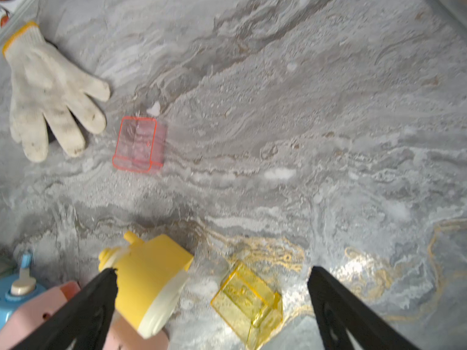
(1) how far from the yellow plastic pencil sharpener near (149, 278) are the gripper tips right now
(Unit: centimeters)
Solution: about 11.7 centimeters
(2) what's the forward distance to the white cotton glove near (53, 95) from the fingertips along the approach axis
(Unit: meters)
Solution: about 0.245 meters
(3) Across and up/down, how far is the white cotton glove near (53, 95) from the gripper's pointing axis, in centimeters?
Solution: left: 24.1 centimeters, then up: 3.8 centimeters
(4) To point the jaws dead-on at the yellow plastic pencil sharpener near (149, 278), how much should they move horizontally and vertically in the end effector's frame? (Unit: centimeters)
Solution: left: 6.0 centimeters, then down: 8.1 centimeters
